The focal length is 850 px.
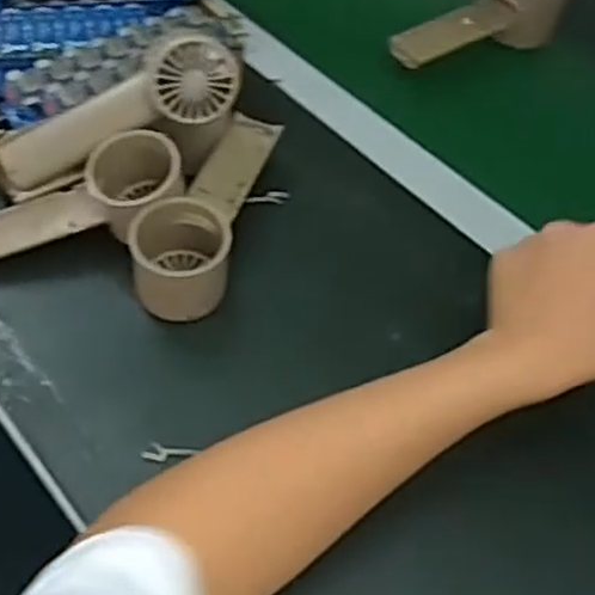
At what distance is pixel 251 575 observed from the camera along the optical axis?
14.32 inches

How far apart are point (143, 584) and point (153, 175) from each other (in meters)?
0.28

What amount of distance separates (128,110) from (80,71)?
56mm

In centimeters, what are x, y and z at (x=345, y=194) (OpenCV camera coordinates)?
(3.2, -7.1, 58.0)

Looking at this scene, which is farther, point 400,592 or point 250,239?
point 250,239

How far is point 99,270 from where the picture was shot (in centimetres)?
52.8

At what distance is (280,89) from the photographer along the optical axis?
0.64m

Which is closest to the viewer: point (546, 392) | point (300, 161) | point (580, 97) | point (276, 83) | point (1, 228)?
point (546, 392)

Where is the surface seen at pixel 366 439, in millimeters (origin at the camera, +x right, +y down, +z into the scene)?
(30, 63, 395)

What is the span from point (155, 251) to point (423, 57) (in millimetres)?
275

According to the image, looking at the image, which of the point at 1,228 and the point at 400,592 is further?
the point at 1,228

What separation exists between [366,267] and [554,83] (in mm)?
371

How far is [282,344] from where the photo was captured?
1.805ft

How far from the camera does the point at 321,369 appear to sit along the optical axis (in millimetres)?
555

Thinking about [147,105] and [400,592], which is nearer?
[400,592]

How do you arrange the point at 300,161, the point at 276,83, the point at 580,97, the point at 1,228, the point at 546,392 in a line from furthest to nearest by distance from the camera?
the point at 580,97, the point at 276,83, the point at 300,161, the point at 1,228, the point at 546,392

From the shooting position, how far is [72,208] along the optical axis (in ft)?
1.73

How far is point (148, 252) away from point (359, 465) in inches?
7.26

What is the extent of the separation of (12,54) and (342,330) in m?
0.29

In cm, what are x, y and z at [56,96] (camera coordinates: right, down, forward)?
(-15.7, -13.2, 53.1)

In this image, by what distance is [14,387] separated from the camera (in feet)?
1.57

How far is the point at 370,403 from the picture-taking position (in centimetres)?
40.4

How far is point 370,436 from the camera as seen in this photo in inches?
15.57
